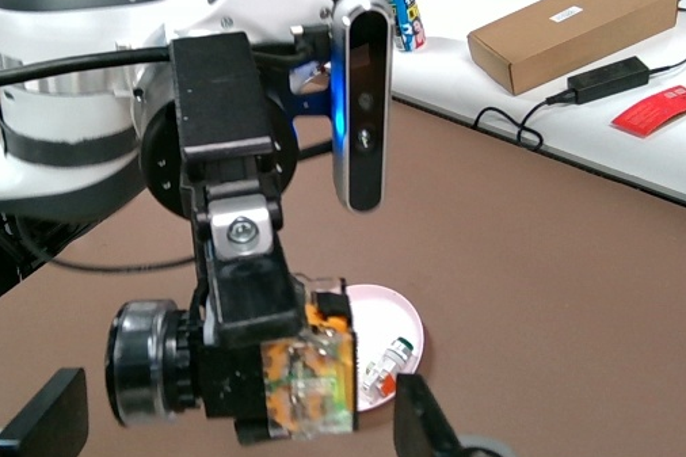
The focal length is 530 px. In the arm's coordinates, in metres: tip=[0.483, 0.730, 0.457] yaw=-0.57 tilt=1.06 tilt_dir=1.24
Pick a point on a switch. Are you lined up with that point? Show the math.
Switch: at (311, 388)
Spot straight below the gripper: (299, 445)
Offset right in the image ≈ 0.011 m
Offset up in the image ≈ 0.013 m
Image right, in the arm's axes = (cos(yaw), sin(yaw)) = (cos(-0.57), sin(-0.57)) = (0.842, -0.540)
Image up, in the arm's axes = (-sin(yaw), cos(yaw)) = (0.540, 0.842)
Move = offset right × image right + offset up × image up = 0.011 × (0.842, -0.540) + 0.013 × (0.540, 0.842) = (0.016, 0.005) m
Goal = tip + move = (0.483, 0.730) + (0.016, 0.005) = (0.499, 0.735) m
Length of the move = √(0.016² + 0.005²) = 0.017 m
Lined up (within 0.02 m)? 0.017 < 0.02, so yes
